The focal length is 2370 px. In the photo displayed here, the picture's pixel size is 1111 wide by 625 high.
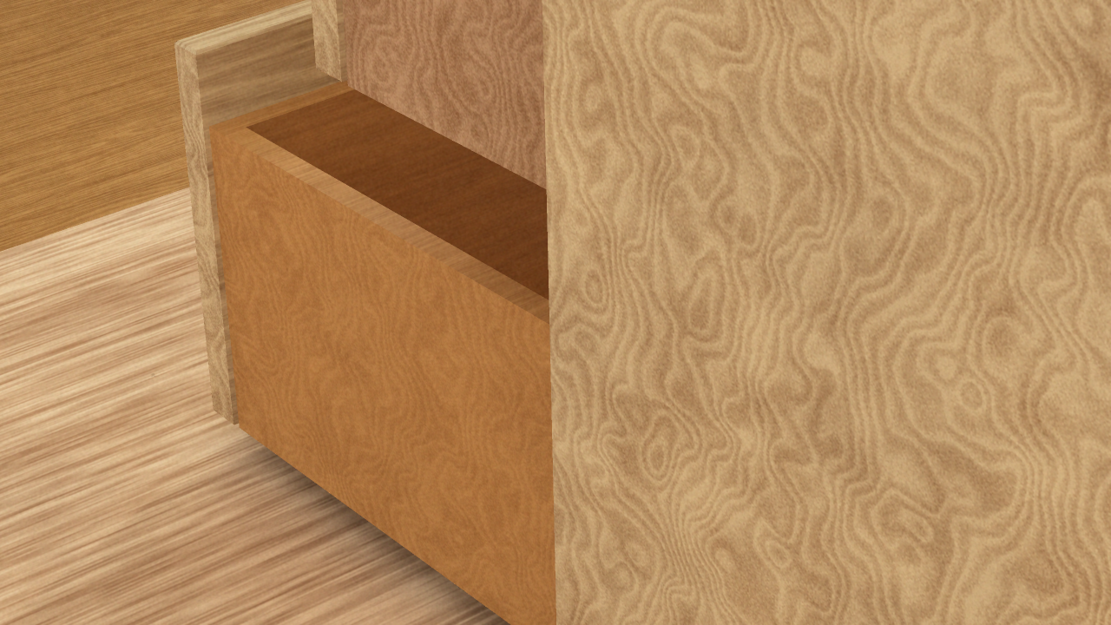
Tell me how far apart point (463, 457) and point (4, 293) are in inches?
10.98

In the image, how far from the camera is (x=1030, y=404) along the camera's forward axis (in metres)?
0.454

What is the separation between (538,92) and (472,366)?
0.097 meters

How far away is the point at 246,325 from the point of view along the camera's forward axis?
74.1 centimetres

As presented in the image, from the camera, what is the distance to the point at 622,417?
1.844ft

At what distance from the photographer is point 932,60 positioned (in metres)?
0.443

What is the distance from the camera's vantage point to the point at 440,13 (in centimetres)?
60.0

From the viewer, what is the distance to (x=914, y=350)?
1.556 feet

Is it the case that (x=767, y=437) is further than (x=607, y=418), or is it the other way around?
(x=607, y=418)

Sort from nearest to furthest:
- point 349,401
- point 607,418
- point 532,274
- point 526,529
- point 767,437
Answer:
point 767,437, point 607,418, point 526,529, point 349,401, point 532,274

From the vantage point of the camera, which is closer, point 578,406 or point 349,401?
point 578,406

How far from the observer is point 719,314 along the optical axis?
1.705ft

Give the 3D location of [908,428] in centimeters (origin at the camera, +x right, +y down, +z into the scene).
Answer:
(7.2, 2.4, 48.4)

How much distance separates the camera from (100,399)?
0.809 meters

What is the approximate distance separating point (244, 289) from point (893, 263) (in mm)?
311

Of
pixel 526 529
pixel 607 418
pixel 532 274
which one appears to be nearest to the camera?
pixel 607 418

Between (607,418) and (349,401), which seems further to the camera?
(349,401)

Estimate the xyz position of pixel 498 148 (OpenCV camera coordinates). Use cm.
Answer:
(-1.4, -4.1, 60.0)

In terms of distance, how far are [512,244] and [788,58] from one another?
342mm

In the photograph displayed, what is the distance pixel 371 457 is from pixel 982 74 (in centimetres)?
31.6

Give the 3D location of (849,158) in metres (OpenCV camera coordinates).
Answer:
(0.058, -0.031, 0.470)

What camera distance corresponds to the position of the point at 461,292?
63.7 cm

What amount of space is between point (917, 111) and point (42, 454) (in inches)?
16.34
